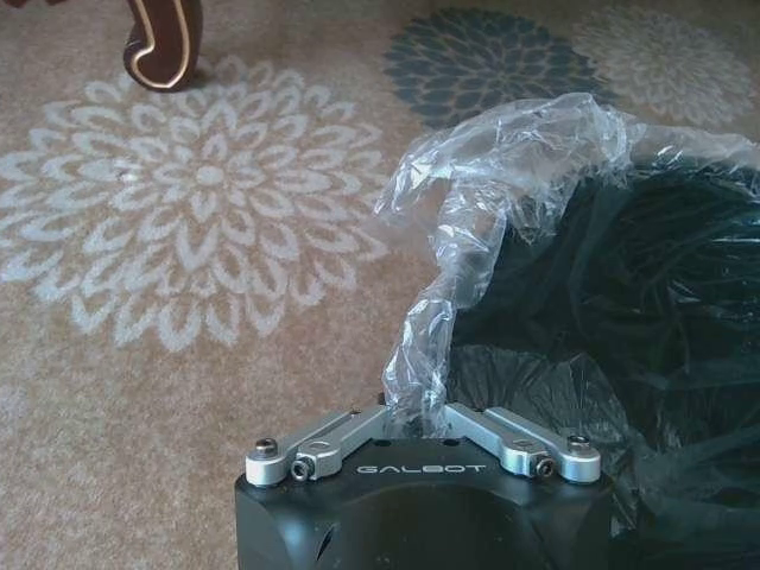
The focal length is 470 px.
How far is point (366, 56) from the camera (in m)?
0.702
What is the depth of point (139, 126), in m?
0.570
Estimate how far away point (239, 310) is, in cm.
47.1
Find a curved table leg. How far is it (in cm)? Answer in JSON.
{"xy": [162, 42], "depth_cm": 54.7}
